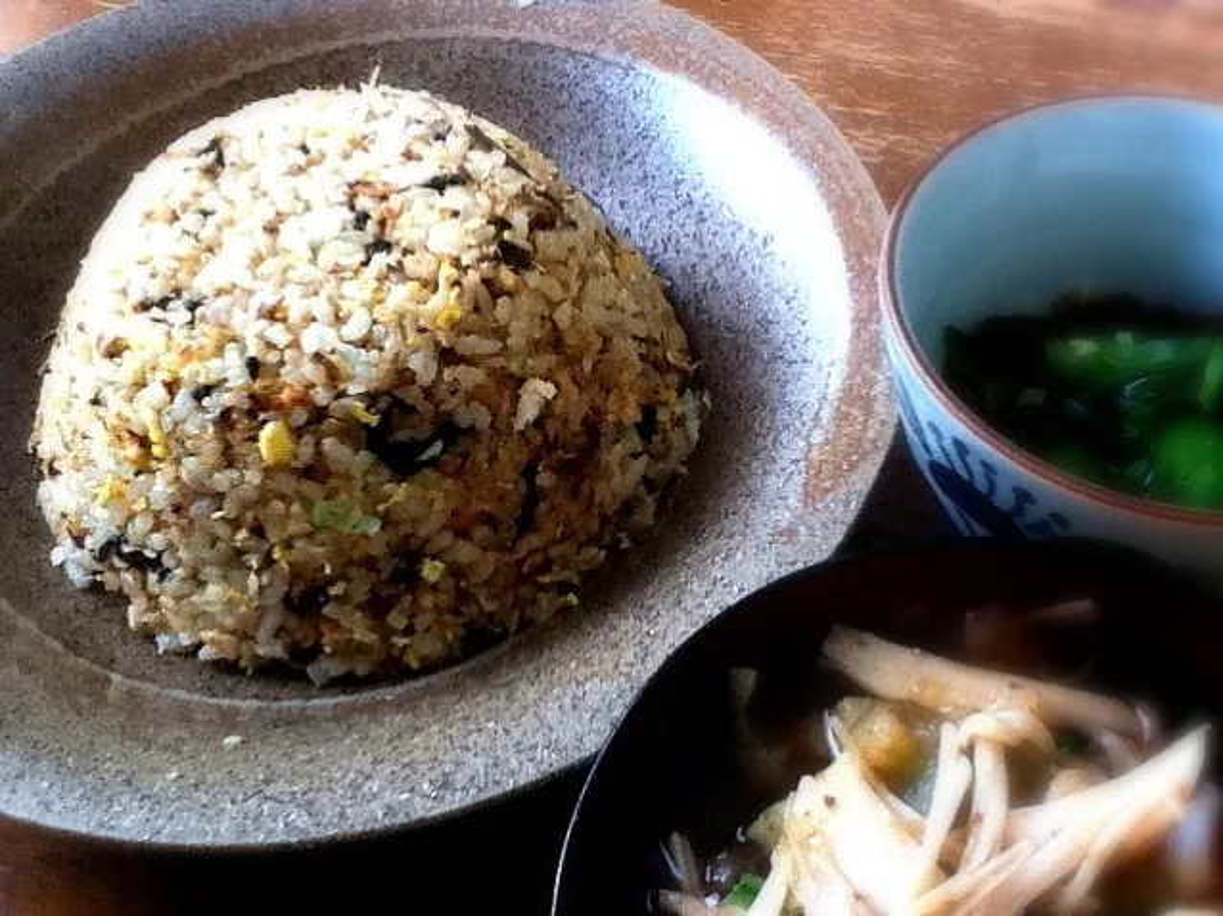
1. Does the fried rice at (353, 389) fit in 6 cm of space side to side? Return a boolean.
false
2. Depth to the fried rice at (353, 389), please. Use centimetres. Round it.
36 cm
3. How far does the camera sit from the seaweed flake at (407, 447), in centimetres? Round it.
37 cm
